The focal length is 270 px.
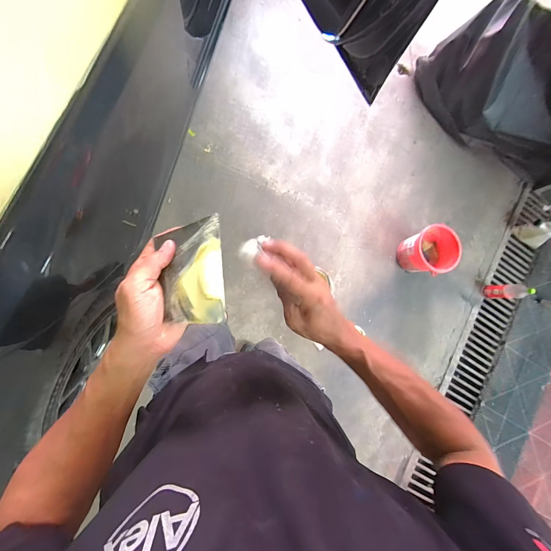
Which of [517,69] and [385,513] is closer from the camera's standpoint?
[385,513]

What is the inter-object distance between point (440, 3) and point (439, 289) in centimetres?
163.2

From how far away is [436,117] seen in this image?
5.366 ft

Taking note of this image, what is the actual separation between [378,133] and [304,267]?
62.42 inches

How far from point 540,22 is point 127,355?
1.969 m

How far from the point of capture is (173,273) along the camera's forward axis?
312mm

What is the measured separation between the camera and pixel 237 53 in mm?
1457

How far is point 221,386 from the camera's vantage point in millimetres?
384

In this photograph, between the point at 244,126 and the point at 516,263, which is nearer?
the point at 244,126

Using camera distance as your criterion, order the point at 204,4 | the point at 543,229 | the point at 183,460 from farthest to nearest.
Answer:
the point at 543,229 → the point at 204,4 → the point at 183,460

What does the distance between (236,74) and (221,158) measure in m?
0.475

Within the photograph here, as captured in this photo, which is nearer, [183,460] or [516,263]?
[183,460]

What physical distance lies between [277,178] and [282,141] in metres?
0.227

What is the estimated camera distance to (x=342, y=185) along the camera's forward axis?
4.999 feet

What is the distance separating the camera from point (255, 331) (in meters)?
1.370

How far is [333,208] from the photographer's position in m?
1.502

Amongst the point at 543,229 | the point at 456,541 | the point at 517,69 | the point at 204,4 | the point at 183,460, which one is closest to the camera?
the point at 456,541

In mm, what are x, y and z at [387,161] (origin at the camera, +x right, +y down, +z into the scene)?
(646, -655, 1547)

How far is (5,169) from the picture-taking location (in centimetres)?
42.8

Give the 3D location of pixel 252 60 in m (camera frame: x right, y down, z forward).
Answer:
(-0.125, -1.178, 1.472)

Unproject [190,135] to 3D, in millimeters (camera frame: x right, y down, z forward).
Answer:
(-434, -713, 1369)

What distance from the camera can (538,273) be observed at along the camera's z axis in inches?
71.19

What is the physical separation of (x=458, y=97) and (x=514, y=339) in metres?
1.526
